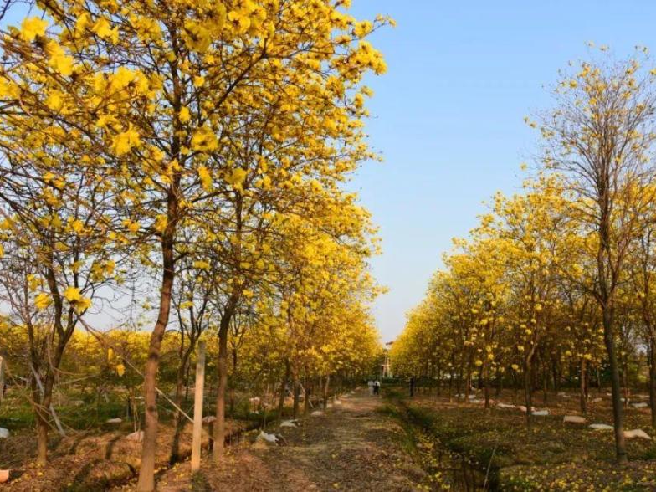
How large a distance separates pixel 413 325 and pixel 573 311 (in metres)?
29.4

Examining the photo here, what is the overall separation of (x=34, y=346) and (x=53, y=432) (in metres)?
5.92

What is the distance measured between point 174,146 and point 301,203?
208 cm

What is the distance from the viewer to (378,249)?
16761 mm

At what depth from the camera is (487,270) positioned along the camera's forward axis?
65.0 ft

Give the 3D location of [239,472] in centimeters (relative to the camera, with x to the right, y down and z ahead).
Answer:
(-193, 496, 1095)

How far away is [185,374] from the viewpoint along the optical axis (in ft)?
80.7

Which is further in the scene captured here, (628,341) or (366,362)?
(366,362)

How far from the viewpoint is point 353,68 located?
17.1ft

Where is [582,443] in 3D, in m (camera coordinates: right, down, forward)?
(7.41, 5.73, 14.16)

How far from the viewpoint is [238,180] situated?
4.32 m

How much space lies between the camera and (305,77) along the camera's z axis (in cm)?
604

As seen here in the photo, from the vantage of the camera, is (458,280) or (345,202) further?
(458,280)

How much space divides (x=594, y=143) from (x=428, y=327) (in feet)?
96.4

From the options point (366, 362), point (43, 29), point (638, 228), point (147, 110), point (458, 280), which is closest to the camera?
point (43, 29)

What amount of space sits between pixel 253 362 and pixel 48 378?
64.6ft

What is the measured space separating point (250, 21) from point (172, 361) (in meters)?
29.9

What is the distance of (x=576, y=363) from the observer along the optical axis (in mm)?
35590

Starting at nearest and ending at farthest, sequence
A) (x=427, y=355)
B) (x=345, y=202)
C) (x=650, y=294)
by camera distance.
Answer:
(x=345, y=202)
(x=650, y=294)
(x=427, y=355)

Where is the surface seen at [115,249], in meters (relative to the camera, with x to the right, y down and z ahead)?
(-2.49, 0.04, 5.90)

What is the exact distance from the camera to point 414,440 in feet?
60.9

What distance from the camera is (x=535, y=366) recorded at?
96.1 ft

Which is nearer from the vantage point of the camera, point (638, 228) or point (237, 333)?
point (638, 228)
